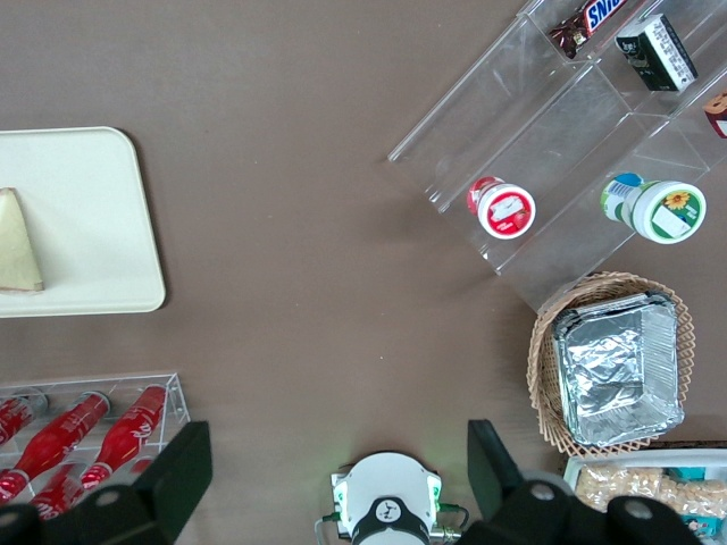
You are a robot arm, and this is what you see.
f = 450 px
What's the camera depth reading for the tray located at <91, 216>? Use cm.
62.0
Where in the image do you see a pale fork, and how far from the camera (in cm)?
no pale fork in this image
